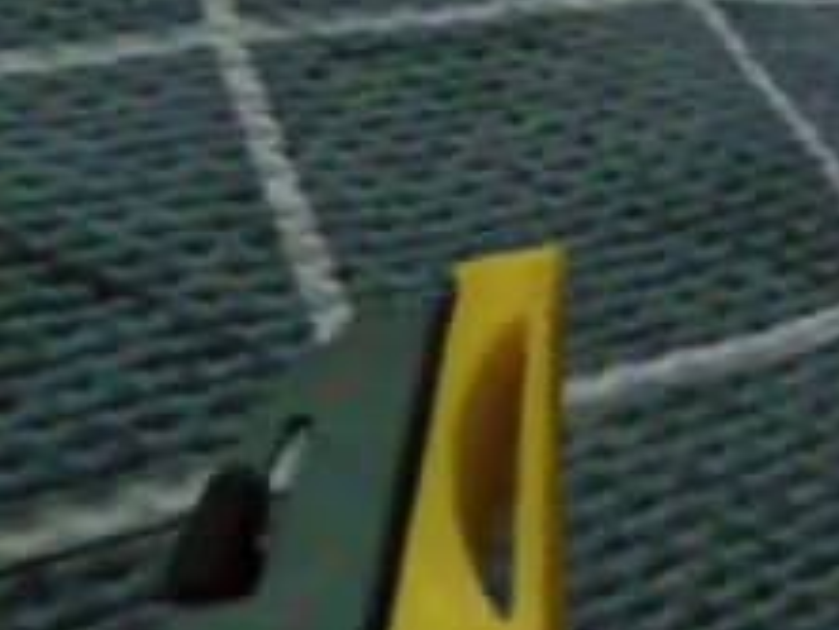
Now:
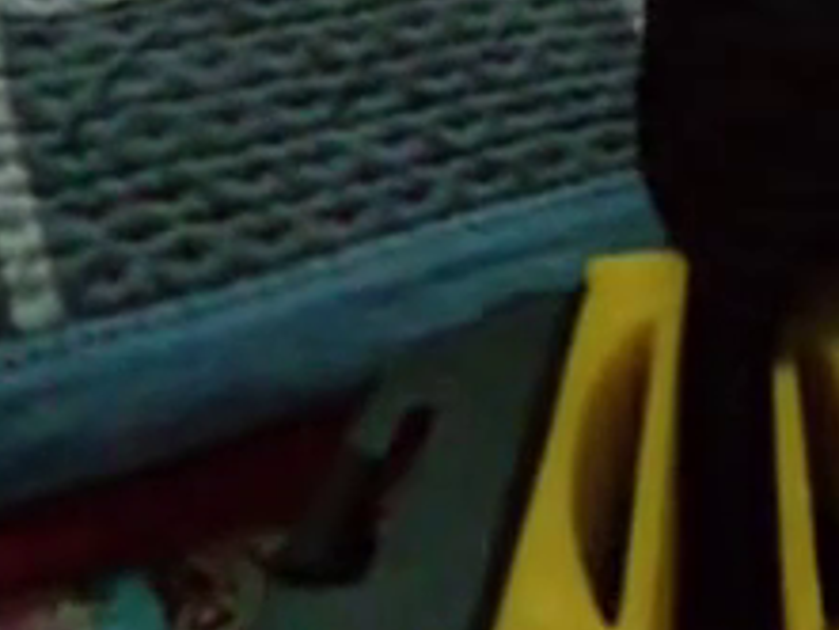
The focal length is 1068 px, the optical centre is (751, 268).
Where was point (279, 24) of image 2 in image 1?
out of view
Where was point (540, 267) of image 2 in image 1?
out of view
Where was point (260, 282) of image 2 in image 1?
out of view
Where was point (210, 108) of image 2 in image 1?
out of view
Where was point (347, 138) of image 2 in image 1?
out of view
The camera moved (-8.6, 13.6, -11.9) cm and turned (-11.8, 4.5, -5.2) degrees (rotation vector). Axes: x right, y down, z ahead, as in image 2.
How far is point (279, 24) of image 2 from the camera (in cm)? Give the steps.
Same point in image 1: out of view, so can't triangulate
Estimated depth ~ 38.1 cm
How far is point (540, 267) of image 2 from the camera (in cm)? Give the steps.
Same point in image 1: out of view, so can't triangulate
Estimated depth ~ 37.9 cm
